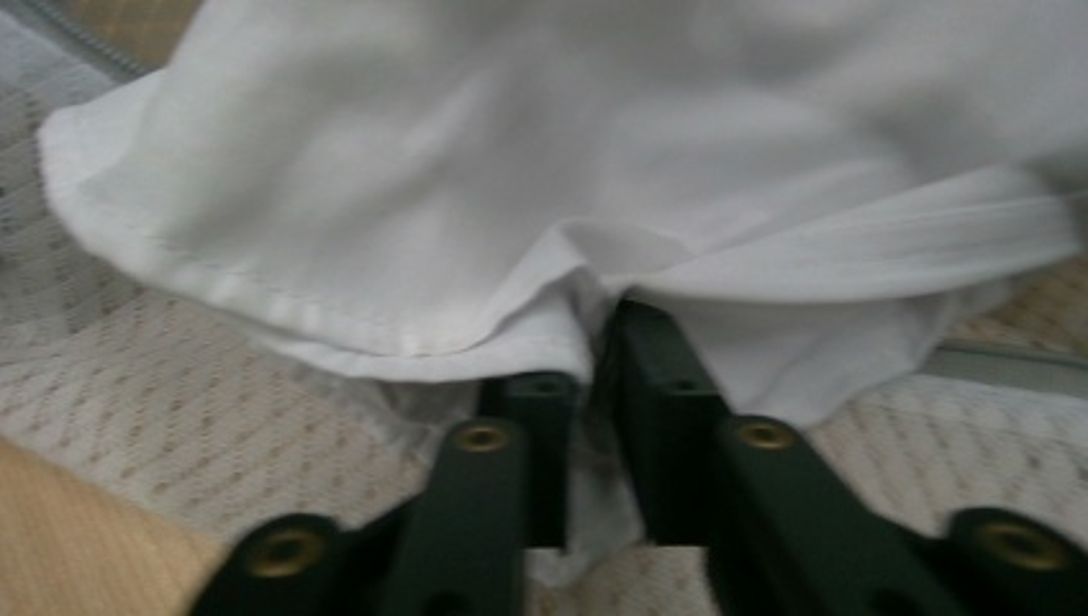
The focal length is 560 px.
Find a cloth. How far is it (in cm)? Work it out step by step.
Pixel: (401, 175)
Edge pixels: (60, 216), (1073, 216)
Apparent span = 1073 - 60 = 1013 px
True span ≈ 17.2 cm
Distance = focal length * true span / apparent span = 560 * 17.2 / 1013 = 9.5 cm
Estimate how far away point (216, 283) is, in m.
0.086
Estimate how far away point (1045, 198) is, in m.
0.101
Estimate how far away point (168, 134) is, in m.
0.083
